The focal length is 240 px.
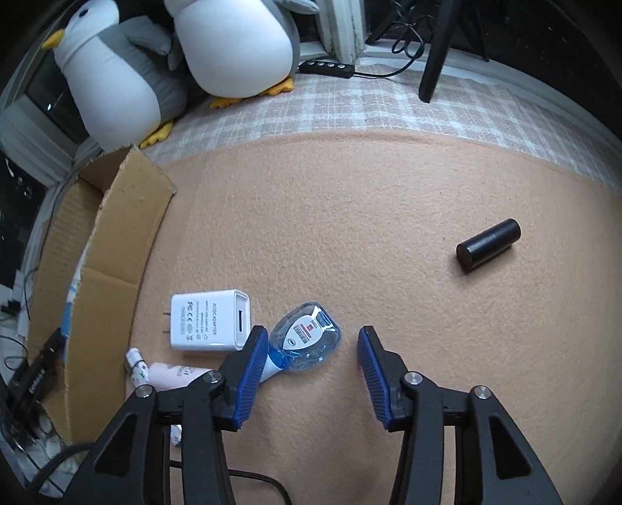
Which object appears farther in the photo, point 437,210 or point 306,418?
point 437,210

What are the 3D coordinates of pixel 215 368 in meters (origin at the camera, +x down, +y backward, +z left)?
(0.064, -0.138, 0.063)

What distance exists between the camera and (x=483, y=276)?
0.412 ft

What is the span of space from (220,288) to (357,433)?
0.13 metres

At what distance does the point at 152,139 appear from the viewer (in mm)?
232

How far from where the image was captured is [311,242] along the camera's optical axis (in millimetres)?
152

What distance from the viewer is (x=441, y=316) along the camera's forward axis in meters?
0.12

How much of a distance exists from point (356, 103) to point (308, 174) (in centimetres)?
10.4

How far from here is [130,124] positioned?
192mm

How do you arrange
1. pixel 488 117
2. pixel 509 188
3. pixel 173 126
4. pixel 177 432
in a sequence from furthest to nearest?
pixel 173 126, pixel 488 117, pixel 509 188, pixel 177 432

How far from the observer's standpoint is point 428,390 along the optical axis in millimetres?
66

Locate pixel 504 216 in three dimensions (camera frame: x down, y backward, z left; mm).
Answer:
(-39, -133, -143)

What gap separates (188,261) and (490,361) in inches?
8.65

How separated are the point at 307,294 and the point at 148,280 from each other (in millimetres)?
137

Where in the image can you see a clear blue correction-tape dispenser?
(307, 338)

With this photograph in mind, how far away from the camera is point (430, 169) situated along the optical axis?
15.4cm

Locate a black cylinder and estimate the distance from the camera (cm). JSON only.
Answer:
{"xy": [487, 247], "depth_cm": 11.7}

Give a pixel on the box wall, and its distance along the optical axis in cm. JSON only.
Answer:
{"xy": [112, 249], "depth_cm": 12.9}

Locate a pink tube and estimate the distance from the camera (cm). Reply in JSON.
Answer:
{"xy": [175, 375], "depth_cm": 12.2}

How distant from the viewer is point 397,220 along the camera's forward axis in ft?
0.48

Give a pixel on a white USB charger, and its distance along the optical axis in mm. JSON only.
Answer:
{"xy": [208, 324], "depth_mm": 123}

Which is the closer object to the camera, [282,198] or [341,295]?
[341,295]
